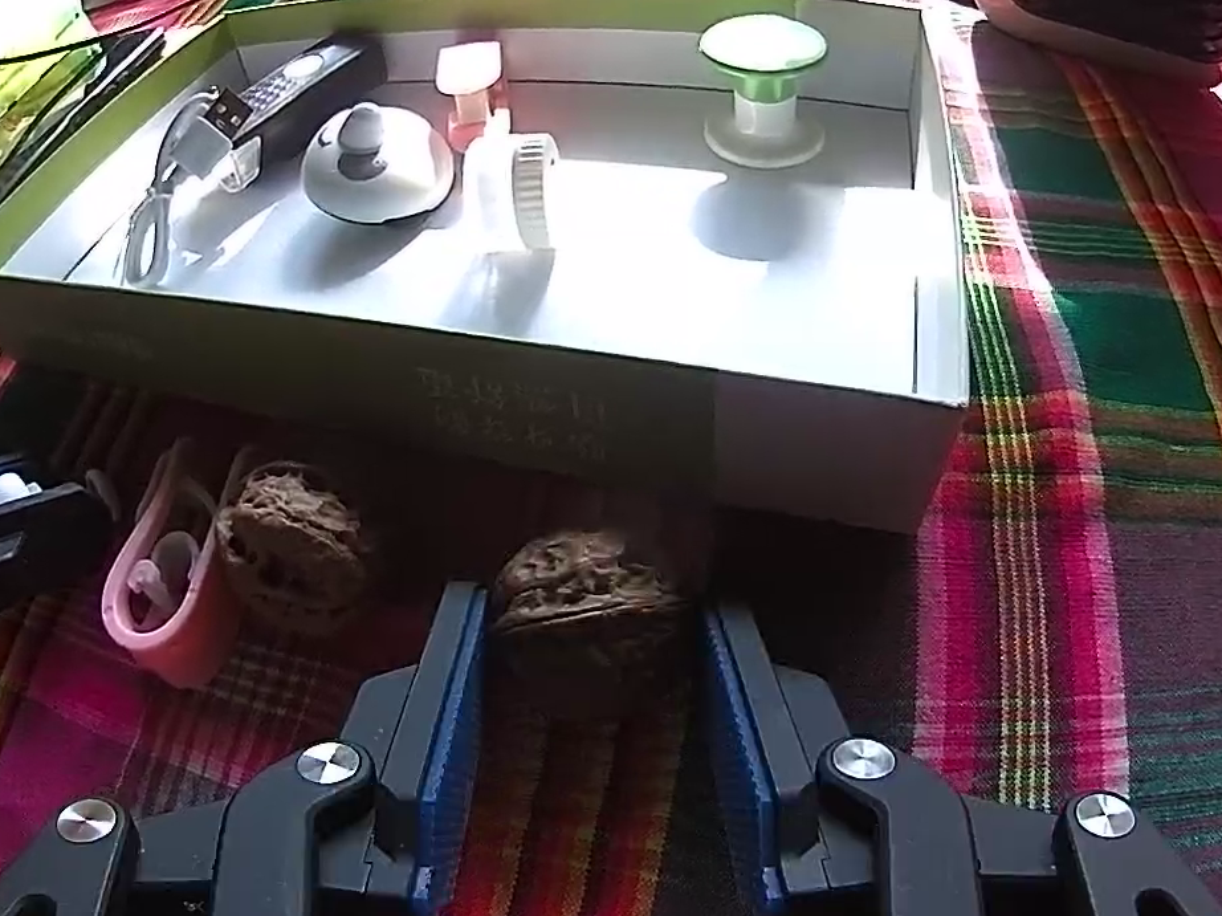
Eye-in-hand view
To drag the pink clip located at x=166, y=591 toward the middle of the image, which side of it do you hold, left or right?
Right.

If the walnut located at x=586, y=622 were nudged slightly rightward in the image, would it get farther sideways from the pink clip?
Yes.

